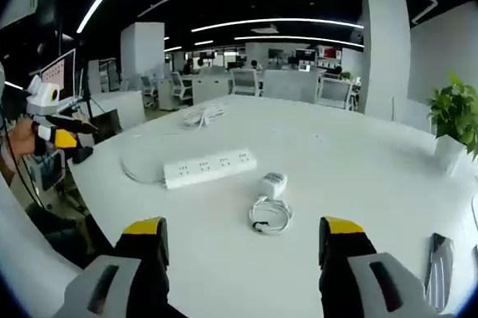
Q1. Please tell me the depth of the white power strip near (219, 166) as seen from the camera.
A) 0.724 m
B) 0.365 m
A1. B)

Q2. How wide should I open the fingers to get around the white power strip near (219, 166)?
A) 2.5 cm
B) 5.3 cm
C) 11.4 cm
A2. B)

